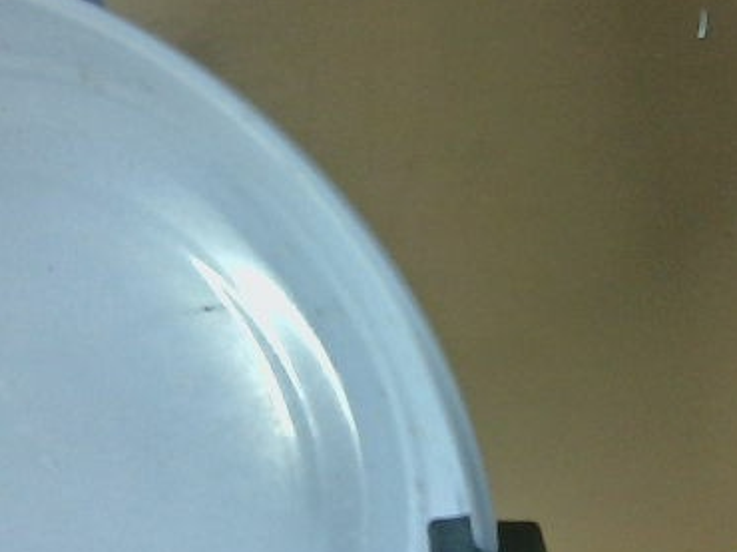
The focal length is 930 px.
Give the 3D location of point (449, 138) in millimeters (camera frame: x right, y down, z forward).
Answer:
(25, -43, 288)

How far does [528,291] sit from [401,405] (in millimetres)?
111

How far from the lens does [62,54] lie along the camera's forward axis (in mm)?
225

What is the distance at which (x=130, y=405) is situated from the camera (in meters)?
0.207

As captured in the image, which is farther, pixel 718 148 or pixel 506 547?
pixel 718 148

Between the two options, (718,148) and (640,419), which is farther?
(640,419)

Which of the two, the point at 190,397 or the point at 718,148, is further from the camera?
the point at 718,148

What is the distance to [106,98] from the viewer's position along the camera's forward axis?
0.217 metres

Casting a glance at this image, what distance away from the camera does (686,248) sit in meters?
0.282

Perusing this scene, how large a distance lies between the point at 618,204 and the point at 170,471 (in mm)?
157

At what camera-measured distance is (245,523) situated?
0.643 ft

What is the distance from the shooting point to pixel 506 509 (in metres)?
0.310

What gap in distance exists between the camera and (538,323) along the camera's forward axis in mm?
295

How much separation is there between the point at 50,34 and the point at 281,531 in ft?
0.424

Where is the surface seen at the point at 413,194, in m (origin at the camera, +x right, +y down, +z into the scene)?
(0.014, -0.026, 0.294)

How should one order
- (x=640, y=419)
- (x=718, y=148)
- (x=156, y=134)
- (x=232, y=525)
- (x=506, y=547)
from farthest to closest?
(x=640, y=419)
(x=718, y=148)
(x=156, y=134)
(x=232, y=525)
(x=506, y=547)

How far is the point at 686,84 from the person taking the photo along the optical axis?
0.895ft

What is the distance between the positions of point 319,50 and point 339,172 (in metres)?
0.039

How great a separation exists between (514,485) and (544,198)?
0.316 ft

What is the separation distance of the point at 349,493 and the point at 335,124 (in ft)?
0.452

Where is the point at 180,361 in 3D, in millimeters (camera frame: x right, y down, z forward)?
(-44, 20, 220)

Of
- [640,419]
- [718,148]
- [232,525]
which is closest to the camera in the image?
[232,525]

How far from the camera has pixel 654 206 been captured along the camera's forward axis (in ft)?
0.923
